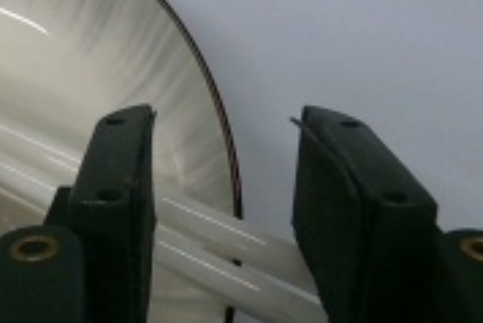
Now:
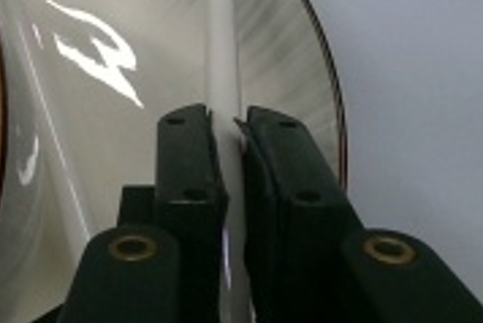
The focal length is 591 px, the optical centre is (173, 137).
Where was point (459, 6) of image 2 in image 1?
[352, 35]
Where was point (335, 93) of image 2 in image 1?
[227, 140]
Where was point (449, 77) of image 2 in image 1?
[346, 105]
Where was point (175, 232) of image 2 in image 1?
on the gripper
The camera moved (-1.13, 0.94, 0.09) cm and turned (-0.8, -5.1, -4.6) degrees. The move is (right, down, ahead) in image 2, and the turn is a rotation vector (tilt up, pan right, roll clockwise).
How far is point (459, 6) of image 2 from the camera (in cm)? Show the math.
Same point in image 1: (352, 35)
Lens distortion: small
With the camera's turn undone = (352, 35) rotated by (0.8, 5.1, 4.6) degrees = (420, 40)
Disparity in x = 420 − 459 = -39 px
Pixels from centre = 420 − 173 = 247 px
Depth = (focal length × move right − pixels from centre × move ahead) / disparity = (591 × (-1.13) − 247 × 0.09) / (-39) = (-667.83 − 22.23) / (-39) = -690.06 / (-39) = 17.7 cm
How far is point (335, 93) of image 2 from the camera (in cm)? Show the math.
Same point in image 1: (227, 140)
Lens distortion: small
With the camera's turn undone = (227, 140) rotated by (0.8, 5.1, 4.6) degrees = (280, 138)
Disparity in x = 280 − 335 = -55 px
Pixels from centre = 280 − 173 = 107 px
Depth = (focal length × move right − pixels from centre × move ahead) / disparity = (591 × (-1.13) − 107 × 0.09) / (-55) = (-667.83 − 9.63) / (-55) = -677.46 / (-55) = 12.3 cm
